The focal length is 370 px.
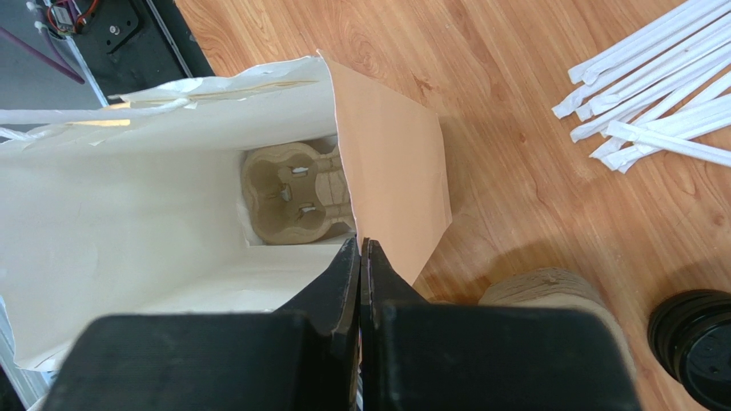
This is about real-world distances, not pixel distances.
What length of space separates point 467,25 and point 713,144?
24.1 cm

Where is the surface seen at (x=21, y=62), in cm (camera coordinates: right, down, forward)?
(-47.9, -20.0, 51.6)

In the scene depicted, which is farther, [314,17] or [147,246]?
[314,17]

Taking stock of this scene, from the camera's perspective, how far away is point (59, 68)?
0.497 metres

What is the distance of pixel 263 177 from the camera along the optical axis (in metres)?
0.398

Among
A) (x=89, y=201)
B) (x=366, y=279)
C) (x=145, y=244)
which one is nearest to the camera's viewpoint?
(x=366, y=279)

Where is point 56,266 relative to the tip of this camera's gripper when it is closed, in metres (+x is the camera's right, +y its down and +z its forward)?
(-0.192, 0.022, 0.081)

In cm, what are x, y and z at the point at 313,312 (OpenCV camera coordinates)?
(-1.0, 2.3, 7.8)

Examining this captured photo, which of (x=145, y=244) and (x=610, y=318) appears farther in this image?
(x=145, y=244)

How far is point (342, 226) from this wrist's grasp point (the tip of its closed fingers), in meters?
0.248

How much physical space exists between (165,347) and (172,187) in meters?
0.330

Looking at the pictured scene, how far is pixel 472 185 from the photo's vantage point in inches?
15.03

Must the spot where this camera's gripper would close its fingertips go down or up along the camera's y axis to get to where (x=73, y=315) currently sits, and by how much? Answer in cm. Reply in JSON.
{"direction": "down", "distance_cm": 5.4}

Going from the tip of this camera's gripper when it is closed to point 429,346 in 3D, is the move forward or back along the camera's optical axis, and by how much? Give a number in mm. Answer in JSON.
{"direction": "back", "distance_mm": 117}

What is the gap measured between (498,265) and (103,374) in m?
0.396

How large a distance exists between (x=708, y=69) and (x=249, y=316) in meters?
0.429

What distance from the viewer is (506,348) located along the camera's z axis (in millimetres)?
32

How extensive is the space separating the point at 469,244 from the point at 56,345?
0.347 m

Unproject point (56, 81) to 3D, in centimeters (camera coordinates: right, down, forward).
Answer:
(-42.1, -17.0, 50.4)

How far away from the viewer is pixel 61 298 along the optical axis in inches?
9.04

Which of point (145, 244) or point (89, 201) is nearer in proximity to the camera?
point (89, 201)

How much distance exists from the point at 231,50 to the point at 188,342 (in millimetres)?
465

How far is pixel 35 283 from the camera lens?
217 mm

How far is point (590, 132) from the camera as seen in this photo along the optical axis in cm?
34.1

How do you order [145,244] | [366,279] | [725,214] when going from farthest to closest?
[725,214] > [145,244] > [366,279]

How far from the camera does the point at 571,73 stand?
1.116ft

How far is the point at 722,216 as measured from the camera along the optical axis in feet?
1.072
